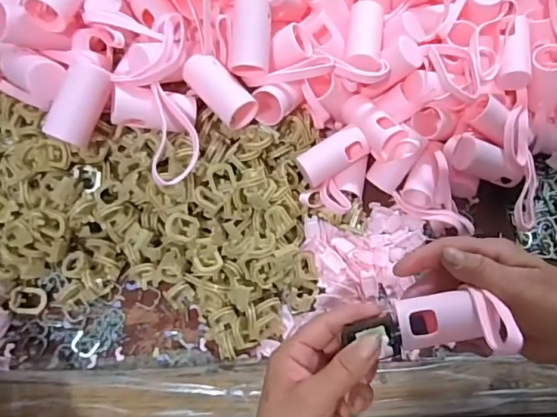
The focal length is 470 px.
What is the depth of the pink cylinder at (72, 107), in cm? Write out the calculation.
Edge pixels: (96, 64), (61, 140)
Actual span ≈ 6.3 cm
Span in the image = √((96 - 61)² + (140 - 64)²) = 84 px
Depth = focal length · actual span / span in the image = 470 · 6.3 / 84 = 35.2 cm
